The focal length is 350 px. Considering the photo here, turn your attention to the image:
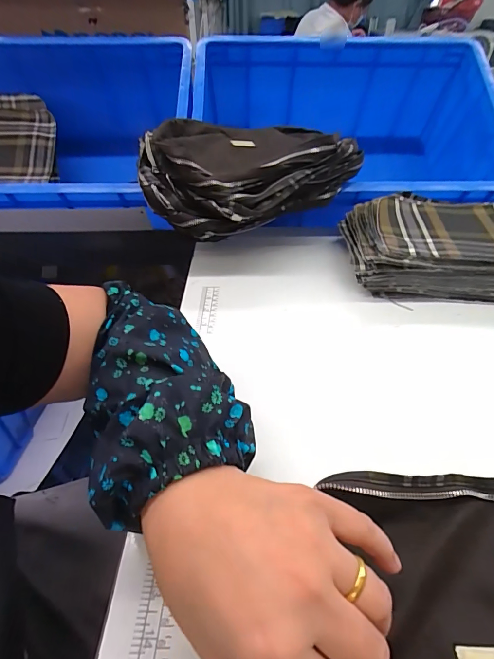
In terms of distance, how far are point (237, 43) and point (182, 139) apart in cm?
32.0

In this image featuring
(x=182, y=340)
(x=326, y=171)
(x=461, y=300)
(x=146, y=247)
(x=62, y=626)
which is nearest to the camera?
(x=182, y=340)

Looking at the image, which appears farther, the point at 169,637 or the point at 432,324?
the point at 432,324

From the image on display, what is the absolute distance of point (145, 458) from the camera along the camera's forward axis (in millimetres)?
191

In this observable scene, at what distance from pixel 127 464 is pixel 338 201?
1.617ft

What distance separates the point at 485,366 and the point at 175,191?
1.445 feet

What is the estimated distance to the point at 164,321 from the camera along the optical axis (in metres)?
0.30

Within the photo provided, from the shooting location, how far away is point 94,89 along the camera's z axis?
73.0 cm

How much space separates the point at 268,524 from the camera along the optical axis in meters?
0.17

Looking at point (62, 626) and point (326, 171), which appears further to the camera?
point (326, 171)

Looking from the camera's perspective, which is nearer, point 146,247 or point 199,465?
point 199,465

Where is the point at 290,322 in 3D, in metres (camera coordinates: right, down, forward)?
(0.057, -0.008, 0.455)

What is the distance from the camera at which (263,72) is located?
0.72 m

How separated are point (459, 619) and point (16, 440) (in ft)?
2.38

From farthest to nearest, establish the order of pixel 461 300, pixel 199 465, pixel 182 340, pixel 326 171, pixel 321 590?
pixel 326 171 > pixel 461 300 > pixel 182 340 > pixel 199 465 > pixel 321 590

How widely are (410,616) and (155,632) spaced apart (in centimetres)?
15.4

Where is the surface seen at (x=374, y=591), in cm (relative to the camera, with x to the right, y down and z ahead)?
(5.9, 12.2, 15.9)

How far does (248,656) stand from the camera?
13.5 centimetres

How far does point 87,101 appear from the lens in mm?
739

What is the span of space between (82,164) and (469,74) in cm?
80.9

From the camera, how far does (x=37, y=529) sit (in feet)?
1.26

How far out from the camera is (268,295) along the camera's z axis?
1.520 ft

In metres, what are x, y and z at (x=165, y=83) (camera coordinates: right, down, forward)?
(-0.157, -0.475, 0.688)
